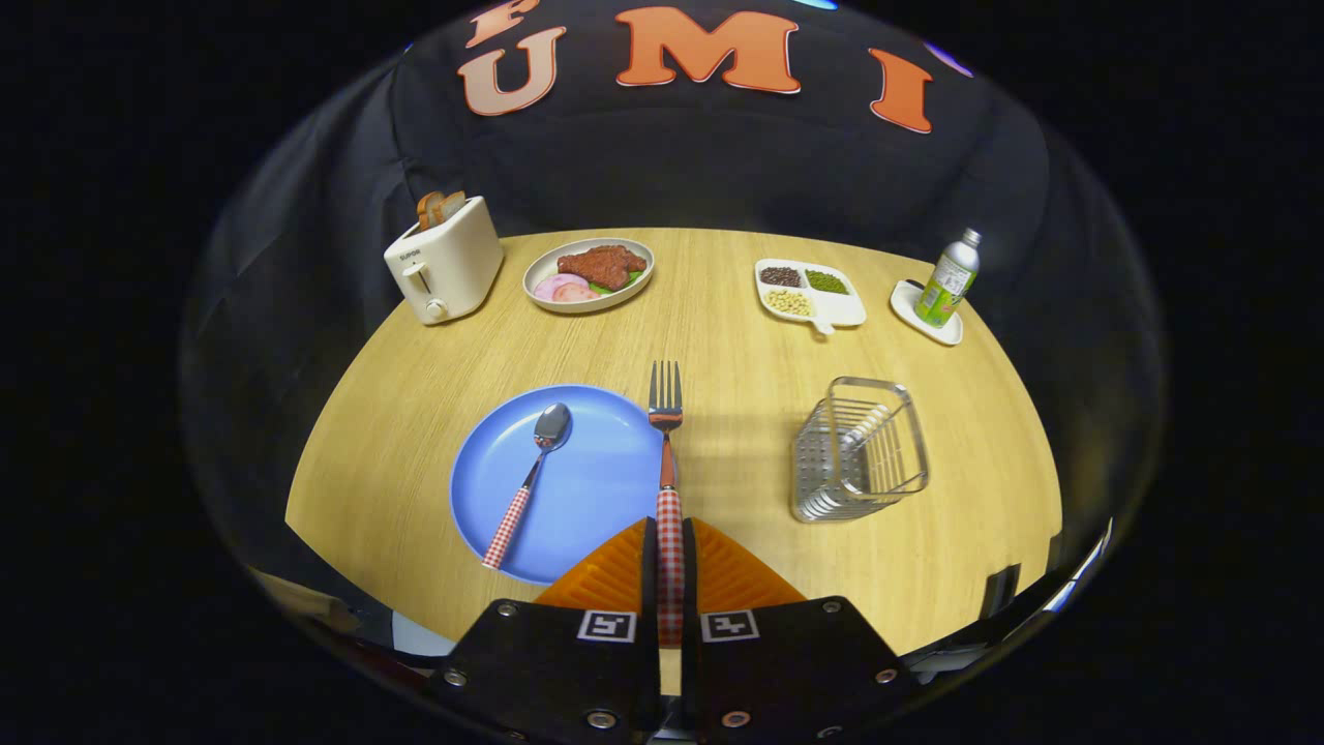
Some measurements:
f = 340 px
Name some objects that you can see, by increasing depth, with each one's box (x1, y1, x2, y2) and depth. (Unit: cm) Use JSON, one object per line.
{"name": "blue plate", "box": [450, 385, 662, 585], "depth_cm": 27.8}
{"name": "spoon with checkered handle", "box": [481, 403, 571, 569], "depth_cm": 29.7}
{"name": "white toaster", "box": [384, 197, 504, 325], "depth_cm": 35.9}
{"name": "white divided plate", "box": [754, 259, 867, 334], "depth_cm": 40.4}
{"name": "white divided plate", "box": [891, 280, 963, 346], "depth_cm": 44.0}
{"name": "brown cooked meat", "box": [558, 251, 629, 292], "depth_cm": 45.3}
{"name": "white divided plate", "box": [523, 238, 655, 314], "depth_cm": 48.1}

